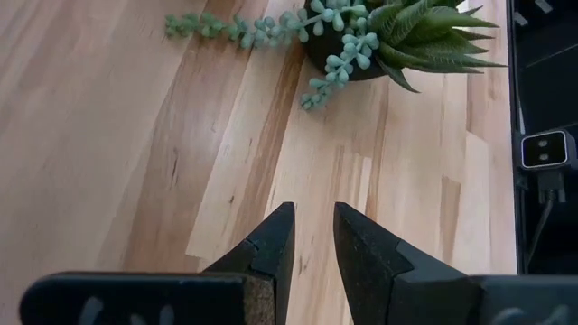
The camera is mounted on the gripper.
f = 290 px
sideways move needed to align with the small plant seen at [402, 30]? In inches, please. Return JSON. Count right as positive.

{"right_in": 2.3}

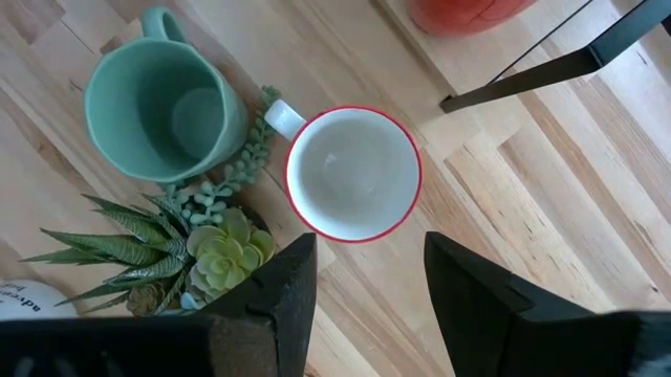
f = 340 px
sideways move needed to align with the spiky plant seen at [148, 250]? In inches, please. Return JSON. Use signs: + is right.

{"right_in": -5.3}

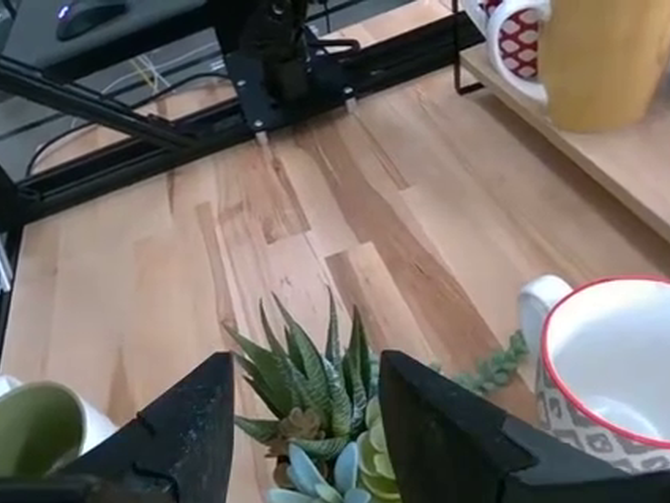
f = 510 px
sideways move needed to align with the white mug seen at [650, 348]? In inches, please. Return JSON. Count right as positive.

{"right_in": 7.1}

